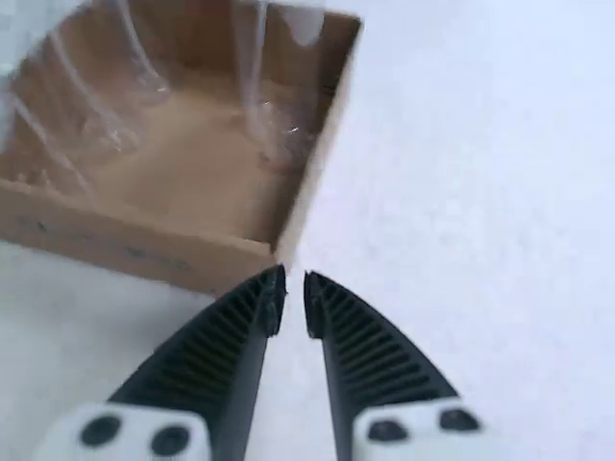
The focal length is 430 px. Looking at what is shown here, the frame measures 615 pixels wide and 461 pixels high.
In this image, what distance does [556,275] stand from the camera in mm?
221

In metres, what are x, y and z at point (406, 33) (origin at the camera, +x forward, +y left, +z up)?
(0.333, -0.069, 0.152)

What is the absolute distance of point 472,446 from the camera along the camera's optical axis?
0.070 metres

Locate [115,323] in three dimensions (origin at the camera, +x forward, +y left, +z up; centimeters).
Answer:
(19.7, 9.1, -4.2)

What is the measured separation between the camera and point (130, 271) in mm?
209

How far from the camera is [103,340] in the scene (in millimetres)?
192

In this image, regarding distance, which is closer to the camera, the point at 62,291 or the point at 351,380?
the point at 351,380

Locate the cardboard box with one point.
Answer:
(145, 245)

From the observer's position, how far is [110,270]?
0.212m

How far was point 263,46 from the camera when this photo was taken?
0.261 m

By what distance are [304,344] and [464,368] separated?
0.235 feet

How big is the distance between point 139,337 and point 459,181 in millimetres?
189

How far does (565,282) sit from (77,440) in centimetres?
22.2

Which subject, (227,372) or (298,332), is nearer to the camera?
(227,372)

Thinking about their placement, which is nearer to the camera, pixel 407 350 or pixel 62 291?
pixel 407 350

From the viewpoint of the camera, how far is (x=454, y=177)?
256mm

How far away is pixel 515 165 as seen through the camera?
0.862ft

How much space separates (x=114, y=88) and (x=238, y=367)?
22.9 centimetres
